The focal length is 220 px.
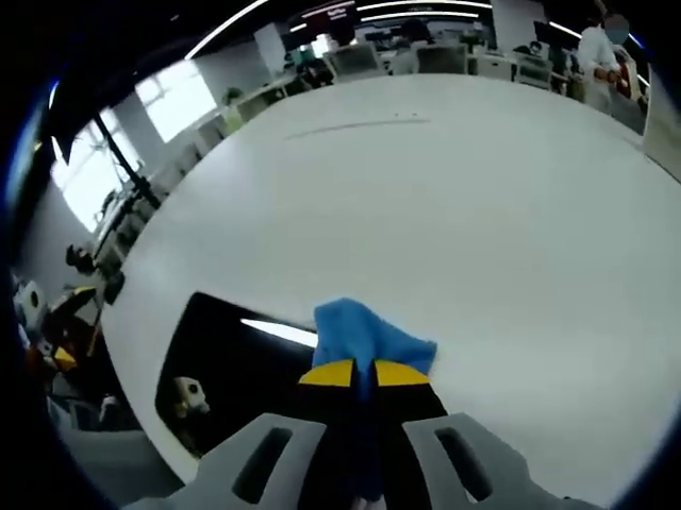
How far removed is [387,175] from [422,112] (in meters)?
0.24

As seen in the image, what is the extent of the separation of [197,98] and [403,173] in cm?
468.6

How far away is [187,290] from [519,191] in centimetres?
40.0

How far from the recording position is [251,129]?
623 mm

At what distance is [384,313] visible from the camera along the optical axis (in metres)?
0.15

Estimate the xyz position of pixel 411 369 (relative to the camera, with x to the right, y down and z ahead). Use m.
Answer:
(0.028, 0.051, 0.093)

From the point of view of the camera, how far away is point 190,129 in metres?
2.70

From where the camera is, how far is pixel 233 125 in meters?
2.95

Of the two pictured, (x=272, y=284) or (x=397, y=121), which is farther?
(x=397, y=121)

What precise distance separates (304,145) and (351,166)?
0.15 metres

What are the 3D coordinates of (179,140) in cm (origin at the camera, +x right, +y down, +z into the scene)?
(-291.4, -202.2, 257.6)

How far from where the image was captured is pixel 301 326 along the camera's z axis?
155mm

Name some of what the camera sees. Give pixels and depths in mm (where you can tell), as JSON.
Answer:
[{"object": "mirror", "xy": [239, 367]}, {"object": "cloth", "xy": [366, 338], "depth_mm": 113}, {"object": "white table", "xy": [479, 192], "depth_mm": 195}]

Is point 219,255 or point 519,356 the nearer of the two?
point 519,356

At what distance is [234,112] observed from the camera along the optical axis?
280.2cm

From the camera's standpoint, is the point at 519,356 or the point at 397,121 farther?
the point at 397,121

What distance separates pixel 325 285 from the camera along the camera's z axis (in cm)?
17.7

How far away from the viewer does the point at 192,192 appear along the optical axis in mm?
425
